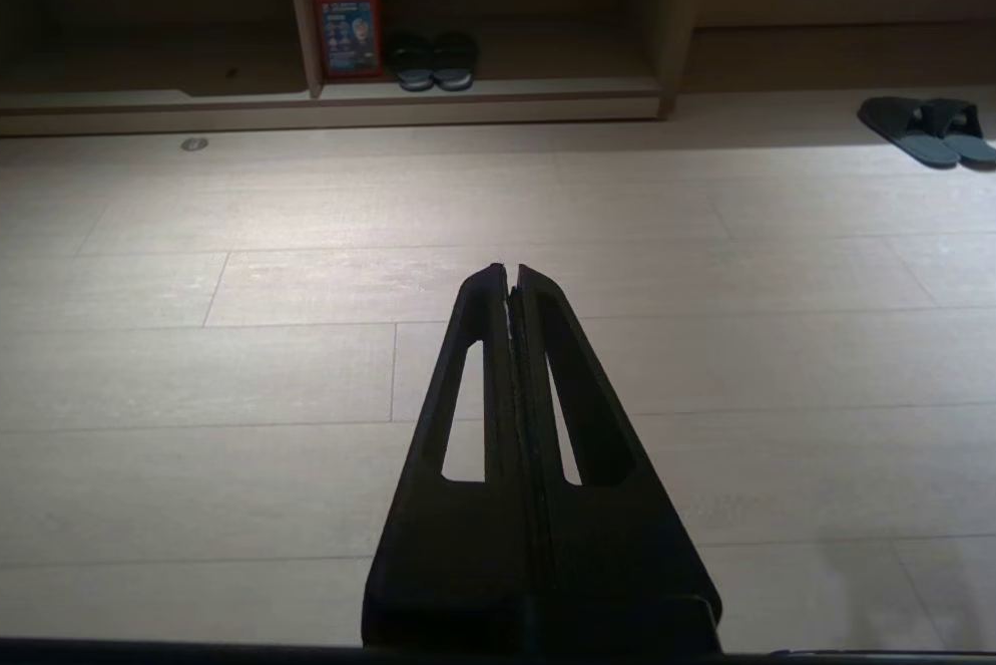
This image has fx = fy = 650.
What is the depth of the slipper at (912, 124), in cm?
144.2
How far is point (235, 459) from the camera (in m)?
0.88
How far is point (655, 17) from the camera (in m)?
1.50
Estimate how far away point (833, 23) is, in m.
1.90
